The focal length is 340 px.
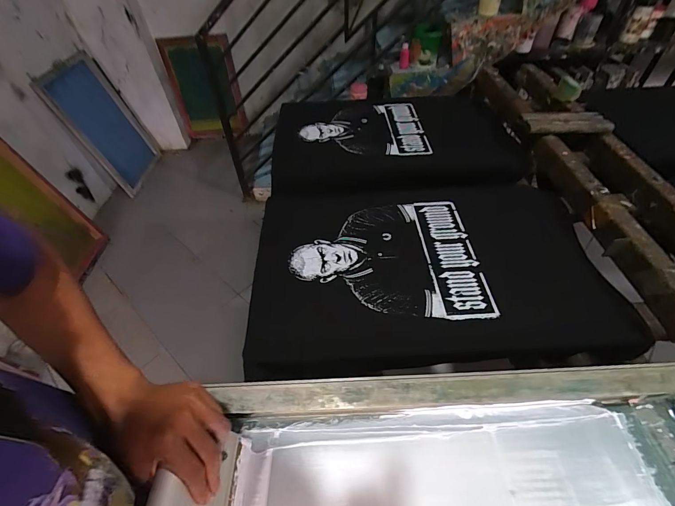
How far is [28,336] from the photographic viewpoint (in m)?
0.349

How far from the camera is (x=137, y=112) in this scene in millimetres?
2288

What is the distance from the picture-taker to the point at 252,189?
218.8cm

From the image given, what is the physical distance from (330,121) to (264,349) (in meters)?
0.719

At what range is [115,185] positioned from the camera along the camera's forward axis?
2.157m

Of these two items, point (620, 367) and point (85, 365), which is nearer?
point (85, 365)

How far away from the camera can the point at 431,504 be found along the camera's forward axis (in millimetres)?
391

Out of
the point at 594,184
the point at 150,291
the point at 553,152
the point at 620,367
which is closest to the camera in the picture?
the point at 620,367

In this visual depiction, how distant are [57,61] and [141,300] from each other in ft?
4.374

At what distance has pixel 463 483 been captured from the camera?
40.4 centimetres

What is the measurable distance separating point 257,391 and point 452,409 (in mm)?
267

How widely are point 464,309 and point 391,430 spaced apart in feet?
0.765

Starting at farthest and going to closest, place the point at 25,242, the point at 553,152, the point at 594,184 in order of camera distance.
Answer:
the point at 553,152, the point at 594,184, the point at 25,242

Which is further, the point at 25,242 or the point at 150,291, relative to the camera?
the point at 150,291

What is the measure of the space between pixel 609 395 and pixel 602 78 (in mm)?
2215

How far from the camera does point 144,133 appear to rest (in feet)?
7.874

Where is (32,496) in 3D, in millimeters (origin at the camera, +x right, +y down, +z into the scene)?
(-183, 146, 202)

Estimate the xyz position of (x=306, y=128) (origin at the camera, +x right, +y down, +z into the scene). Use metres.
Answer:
(-0.090, -0.360, 0.973)

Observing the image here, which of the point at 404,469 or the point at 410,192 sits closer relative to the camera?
the point at 404,469

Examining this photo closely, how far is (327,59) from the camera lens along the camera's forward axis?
247.7 cm

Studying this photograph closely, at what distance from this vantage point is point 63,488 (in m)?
0.227

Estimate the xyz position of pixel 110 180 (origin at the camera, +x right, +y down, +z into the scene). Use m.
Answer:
(-1.427, -0.453, 2.122)

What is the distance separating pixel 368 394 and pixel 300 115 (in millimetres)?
828
